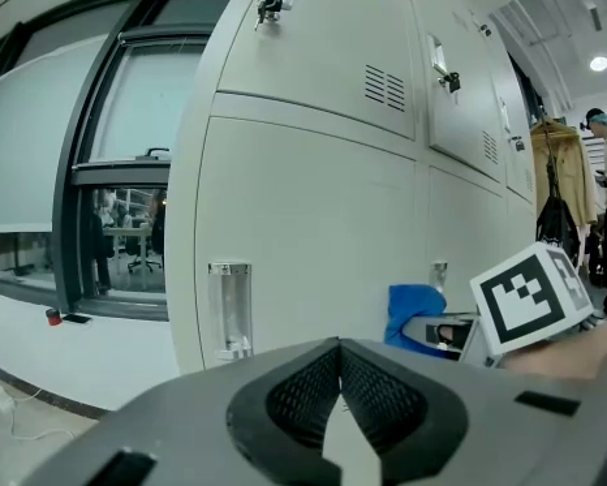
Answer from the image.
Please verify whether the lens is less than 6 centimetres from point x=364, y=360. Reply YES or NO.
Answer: NO
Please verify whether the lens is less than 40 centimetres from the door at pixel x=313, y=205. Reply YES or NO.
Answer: YES
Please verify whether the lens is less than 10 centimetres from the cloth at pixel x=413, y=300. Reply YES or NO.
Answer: NO
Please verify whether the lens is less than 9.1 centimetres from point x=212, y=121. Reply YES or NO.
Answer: NO
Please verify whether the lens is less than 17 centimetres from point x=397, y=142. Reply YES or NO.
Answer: NO
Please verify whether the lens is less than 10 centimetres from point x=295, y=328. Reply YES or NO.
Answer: NO
